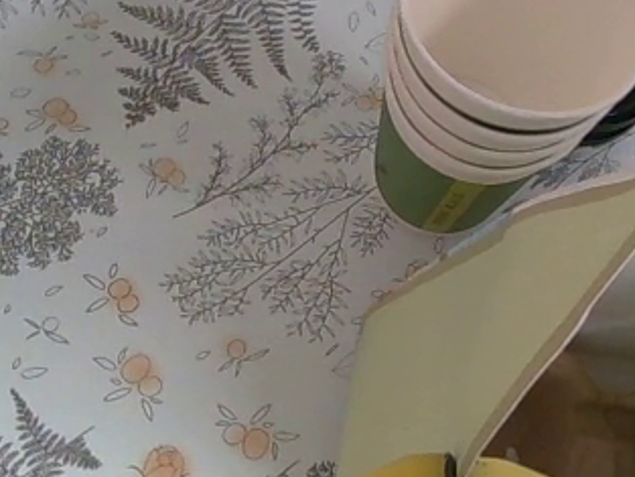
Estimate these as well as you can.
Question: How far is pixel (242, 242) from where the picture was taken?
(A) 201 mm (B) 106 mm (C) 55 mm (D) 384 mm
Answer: (D) 384 mm

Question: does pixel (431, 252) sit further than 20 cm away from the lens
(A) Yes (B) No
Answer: (A) Yes

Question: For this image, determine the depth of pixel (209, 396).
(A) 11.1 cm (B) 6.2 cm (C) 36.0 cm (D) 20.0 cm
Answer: (C) 36.0 cm

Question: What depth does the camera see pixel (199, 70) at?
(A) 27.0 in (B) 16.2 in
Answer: (B) 16.2 in

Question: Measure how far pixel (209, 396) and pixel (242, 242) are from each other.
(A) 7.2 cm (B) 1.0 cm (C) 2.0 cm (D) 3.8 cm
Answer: (A) 7.2 cm

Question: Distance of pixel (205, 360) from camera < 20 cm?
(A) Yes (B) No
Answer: (B) No

